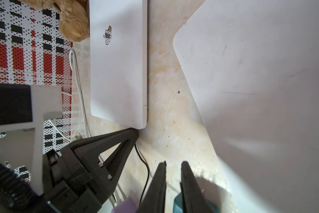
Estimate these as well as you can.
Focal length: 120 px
Q1. Tell me whether the jaws would still fall short of the purple power strip seen at (123, 204) once pushed 3 inches along their axis.
a) No b) Yes
A1. a) No

Q2. how much to move the arm left or right and up or down so it lines up with the purple power strip seen at (123, 204)
a) right 3.4 inches, then down 6.0 inches b) left 3.4 inches, then down 6.0 inches c) left 3.4 inches, then up 6.0 inches d) right 3.4 inches, then up 6.0 inches
A2. b) left 3.4 inches, then down 6.0 inches

